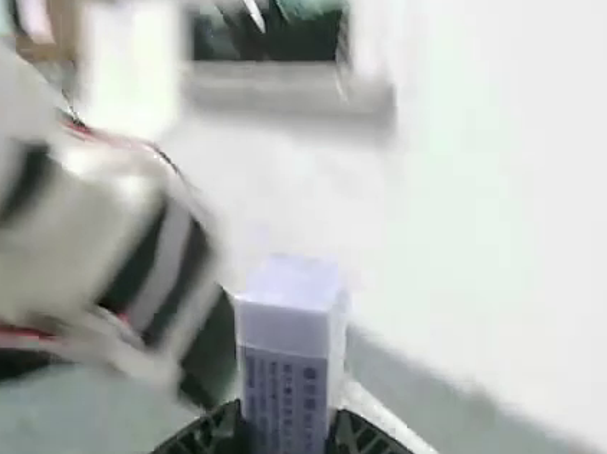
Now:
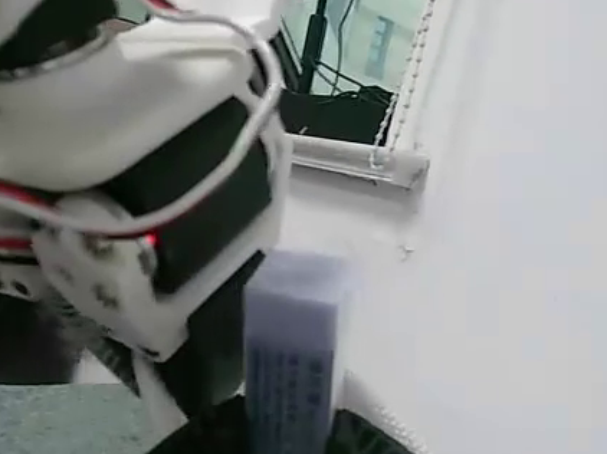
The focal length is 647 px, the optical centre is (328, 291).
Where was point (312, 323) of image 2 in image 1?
moved
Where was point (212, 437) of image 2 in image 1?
on the gripper
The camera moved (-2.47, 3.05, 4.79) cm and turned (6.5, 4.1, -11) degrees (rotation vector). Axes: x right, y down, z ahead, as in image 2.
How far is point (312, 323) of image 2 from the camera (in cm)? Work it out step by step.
Same point in image 1: it moved, so can't triangulate
Depth by eye ≈ 11.3 cm
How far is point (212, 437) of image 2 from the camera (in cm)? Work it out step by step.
Same point in image 1: it moves with the camera, so can't triangulate
Depth by eye ≈ 11.2 cm
